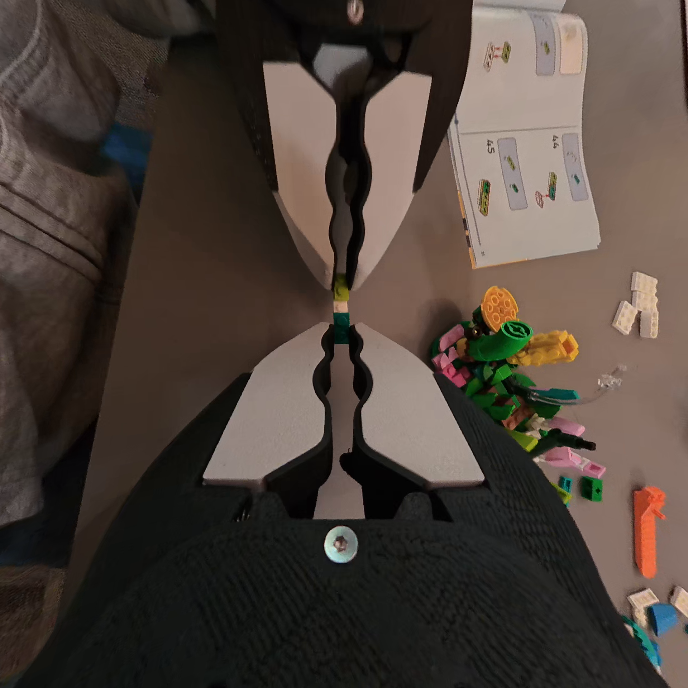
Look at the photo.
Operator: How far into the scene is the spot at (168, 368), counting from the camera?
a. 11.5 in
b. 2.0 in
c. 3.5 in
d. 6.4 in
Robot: d
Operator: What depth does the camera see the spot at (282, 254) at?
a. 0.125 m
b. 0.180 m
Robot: b
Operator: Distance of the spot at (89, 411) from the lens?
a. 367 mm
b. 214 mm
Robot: b
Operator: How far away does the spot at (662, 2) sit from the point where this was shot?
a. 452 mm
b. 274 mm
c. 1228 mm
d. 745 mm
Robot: b
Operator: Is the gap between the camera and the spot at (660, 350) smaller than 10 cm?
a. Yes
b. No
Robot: b
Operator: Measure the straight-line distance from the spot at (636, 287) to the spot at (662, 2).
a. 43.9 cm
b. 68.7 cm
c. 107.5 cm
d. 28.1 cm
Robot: d
